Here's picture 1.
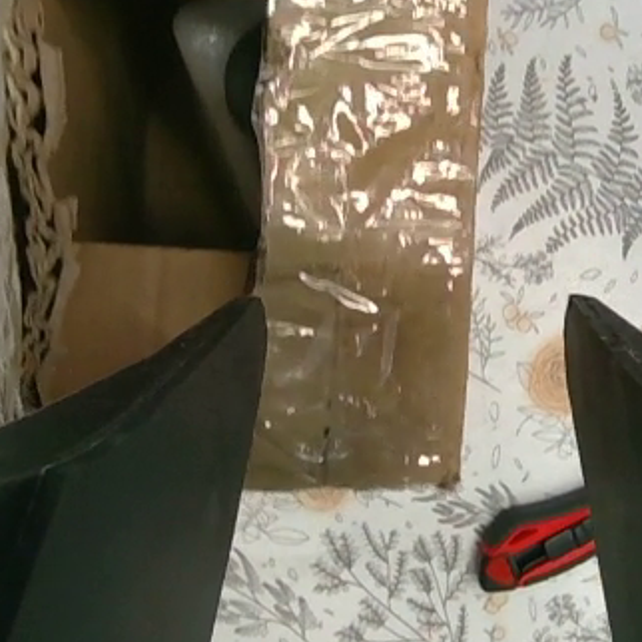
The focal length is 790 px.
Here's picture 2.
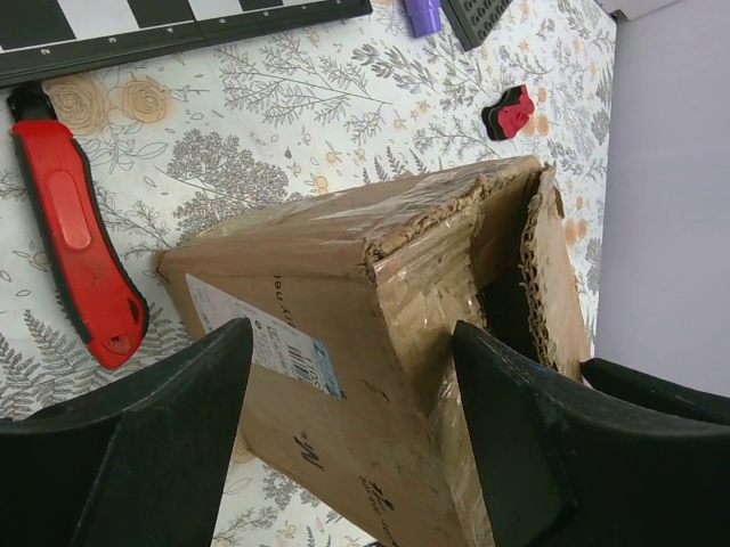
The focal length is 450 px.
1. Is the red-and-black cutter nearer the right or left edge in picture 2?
left
